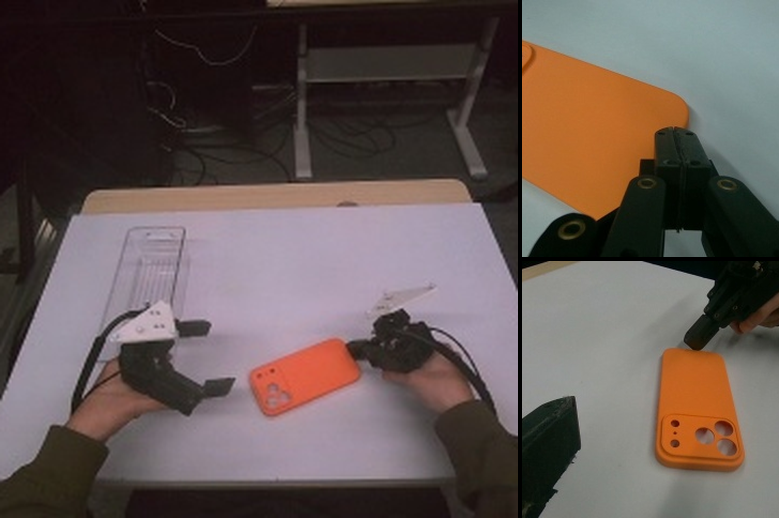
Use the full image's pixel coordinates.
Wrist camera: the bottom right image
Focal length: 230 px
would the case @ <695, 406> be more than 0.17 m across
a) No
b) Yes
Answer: a)
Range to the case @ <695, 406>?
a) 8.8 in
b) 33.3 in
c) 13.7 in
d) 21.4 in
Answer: a)
